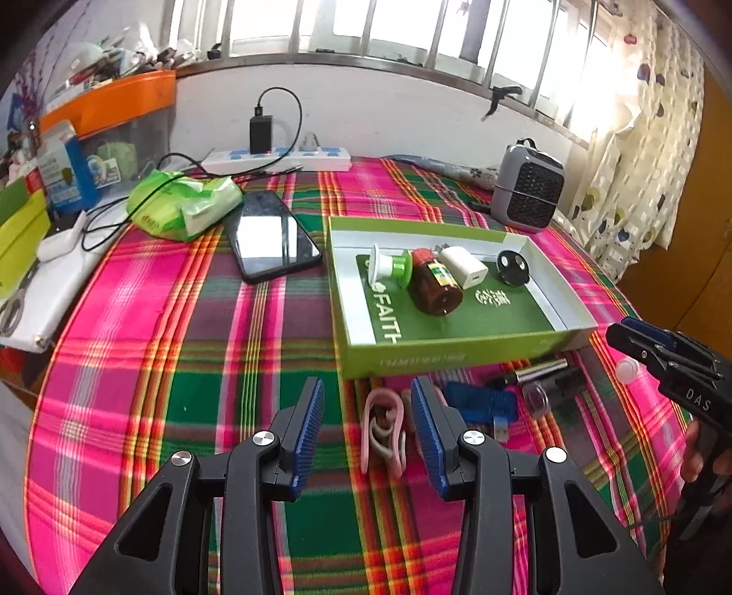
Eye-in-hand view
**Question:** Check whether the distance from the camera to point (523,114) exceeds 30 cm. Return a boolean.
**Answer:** True

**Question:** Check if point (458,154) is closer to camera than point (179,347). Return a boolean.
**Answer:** False

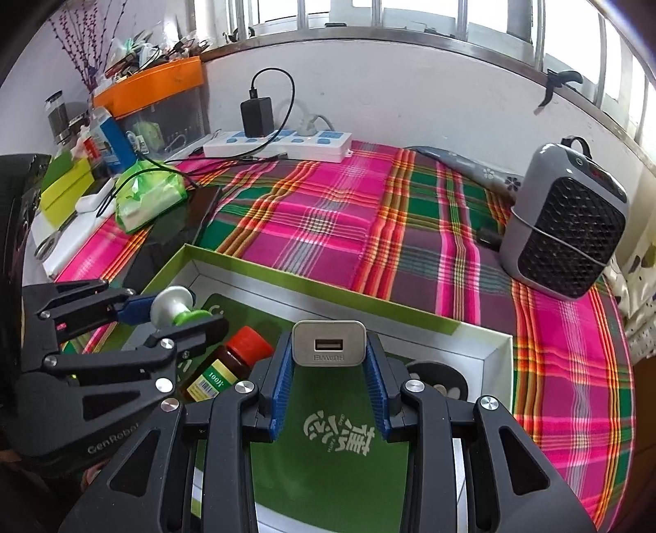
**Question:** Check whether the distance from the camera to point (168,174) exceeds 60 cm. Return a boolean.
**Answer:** False

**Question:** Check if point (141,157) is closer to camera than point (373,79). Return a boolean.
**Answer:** False

